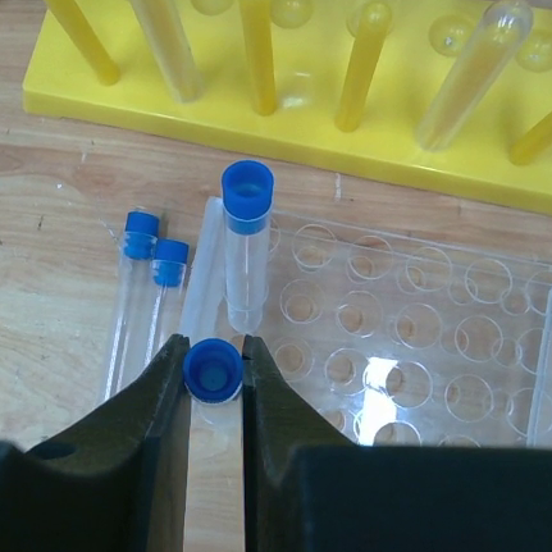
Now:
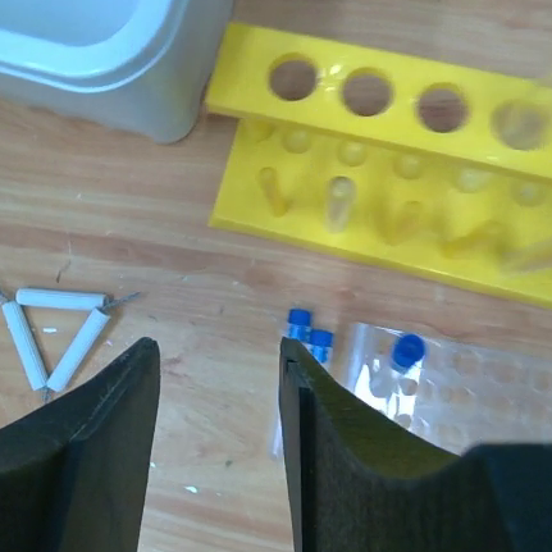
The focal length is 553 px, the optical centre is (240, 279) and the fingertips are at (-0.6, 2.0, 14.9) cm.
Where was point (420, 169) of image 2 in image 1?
[303, 12]
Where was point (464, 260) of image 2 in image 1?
[365, 133]
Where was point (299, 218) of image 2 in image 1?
[139, 87]
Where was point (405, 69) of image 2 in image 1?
out of view
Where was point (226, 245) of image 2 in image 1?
[48, 136]
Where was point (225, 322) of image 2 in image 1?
[46, 239]
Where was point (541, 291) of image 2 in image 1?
[475, 170]
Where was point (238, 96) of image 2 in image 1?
out of view
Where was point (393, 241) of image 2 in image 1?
[266, 109]
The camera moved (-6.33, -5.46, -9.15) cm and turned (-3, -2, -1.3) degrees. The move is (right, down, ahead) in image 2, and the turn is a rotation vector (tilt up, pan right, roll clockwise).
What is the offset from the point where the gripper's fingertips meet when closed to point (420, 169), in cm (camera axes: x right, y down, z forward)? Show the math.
Match in image 1: (303, 12)
Lens distortion: small
Corrected for the turn = (303, 12) rotated by (3, 2, 1.3) degrees = (331, -24)
Parallax in y = -24 - 169 = -193 px
Pixels from centre = -24 - 279 = -303 px
Depth = (focal length · move down - pixels from centre · move ahead) / parallax = (553 · (-5.46) - (-303) · (-9.15)) / (-193) = (-3019.38 - 2772.45) / (-193) = -5791.83 / (-193) = 30.0 cm
Right of the camera = (x - centre x) · depth / focal length = (420 - 240) · 30.0 / 553 = 9.8 cm
Down from the camera = (y - centre y) · depth / focal length = (169 - 279) · 30.0 / 553 = -6.0 cm
From the fingertips = (right, down, depth) - fingertips = (9.8, -6.0, 30.0) - (-0.6, 2.0, 14.9) = (10.4, -8.0, 15.1) cm
Between the fingers? no
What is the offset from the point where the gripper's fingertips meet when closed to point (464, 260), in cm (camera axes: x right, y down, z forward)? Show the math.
Match in image 1: (365, 133)
Lens distortion: small
Corrected for the turn = (365, 133) rotated by (3, 2, 1.3) degrees = (391, 103)
Parallax in y = 103 - 260 = -157 px
Pixels from centre = 103 - 279 = -176 px
Depth = (focal length · move down - pixels from centre · move ahead) / parallax = (553 · (-5.46) - (-176) · (-9.15)) / (-157) = (-3019.38 - 1610.4) / (-157) = -4629.78 / (-157) = 29.5 cm
Right of the camera = (x - centre x) · depth / focal length = (464 - 240) · 29.5 / 553 = 11.9 cm
Down from the camera = (y - centre y) · depth / focal length = (260 - 279) · 29.5 / 553 = -1.0 cm
From the fingertips = (right, down, depth) - fingertips = (11.9, -1.0, 29.5) - (-0.6, 2.0, 14.9) = (12.5, -3.0, 14.6) cm
Between the fingers? no
